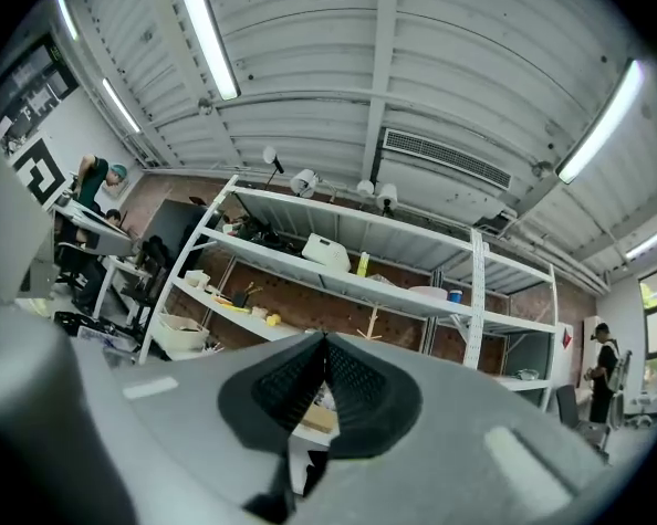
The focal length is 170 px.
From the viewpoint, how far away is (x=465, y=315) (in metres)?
0.765

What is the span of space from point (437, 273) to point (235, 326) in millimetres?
1969

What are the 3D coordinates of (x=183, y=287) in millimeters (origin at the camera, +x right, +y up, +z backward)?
(-960, -181, -896)

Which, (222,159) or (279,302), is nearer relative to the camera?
(279,302)

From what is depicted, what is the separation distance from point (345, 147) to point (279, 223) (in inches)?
42.93

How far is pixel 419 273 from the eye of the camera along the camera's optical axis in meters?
1.463

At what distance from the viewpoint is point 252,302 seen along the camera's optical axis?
1.489 metres

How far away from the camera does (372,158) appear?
141.1 cm

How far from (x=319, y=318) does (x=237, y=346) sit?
2.688 feet

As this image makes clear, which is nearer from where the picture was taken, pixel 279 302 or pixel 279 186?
pixel 279 302

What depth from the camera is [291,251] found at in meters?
1.010

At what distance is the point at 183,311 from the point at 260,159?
7.241 ft

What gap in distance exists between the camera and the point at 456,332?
129.1 centimetres

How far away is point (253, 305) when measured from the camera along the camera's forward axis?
147.9 centimetres

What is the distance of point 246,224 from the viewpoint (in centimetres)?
114.3

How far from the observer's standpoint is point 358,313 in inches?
55.97

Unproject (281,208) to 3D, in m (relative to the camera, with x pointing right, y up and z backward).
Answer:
(-0.374, 0.429, -1.258)

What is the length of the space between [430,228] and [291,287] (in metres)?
1.623

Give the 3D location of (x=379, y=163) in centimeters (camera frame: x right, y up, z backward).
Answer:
(50.6, 96.8, -143.6)

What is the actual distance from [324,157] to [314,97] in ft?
2.258

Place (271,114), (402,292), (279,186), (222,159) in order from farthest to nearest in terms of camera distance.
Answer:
(222,159), (279,186), (271,114), (402,292)

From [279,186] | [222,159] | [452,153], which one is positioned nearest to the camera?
[452,153]

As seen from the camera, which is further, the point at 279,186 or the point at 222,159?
the point at 222,159
